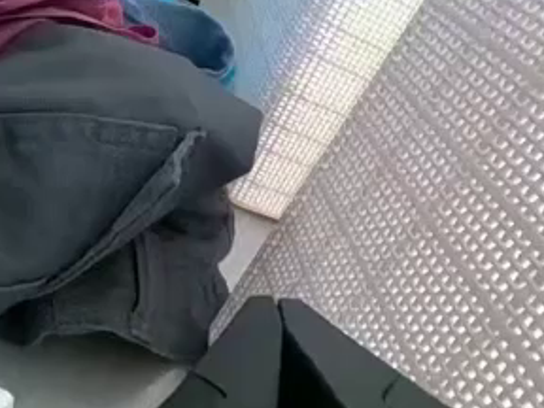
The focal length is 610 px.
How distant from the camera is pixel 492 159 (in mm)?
171

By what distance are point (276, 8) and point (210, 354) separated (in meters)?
0.320

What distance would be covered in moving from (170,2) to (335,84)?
0.340 feet

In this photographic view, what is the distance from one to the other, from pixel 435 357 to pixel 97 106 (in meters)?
0.136

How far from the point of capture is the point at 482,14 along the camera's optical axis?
0.195m

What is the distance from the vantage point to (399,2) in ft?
1.083

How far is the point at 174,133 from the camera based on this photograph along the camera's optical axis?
0.733 ft

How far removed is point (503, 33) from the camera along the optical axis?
0.599 feet

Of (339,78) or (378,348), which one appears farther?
(339,78)

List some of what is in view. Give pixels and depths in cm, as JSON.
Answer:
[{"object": "black garment", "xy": [70, 206], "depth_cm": 20.1}]

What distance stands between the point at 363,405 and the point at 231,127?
0.191 meters

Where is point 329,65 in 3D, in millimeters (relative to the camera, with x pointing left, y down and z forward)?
(-31, -78, 349)

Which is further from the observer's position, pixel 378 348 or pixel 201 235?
pixel 201 235

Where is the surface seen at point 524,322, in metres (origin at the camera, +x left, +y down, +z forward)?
(-0.058, 0.027, 0.145)

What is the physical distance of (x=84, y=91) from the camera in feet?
0.689

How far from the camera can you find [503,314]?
0.151 m

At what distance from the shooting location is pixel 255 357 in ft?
0.251

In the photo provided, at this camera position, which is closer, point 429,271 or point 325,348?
point 325,348
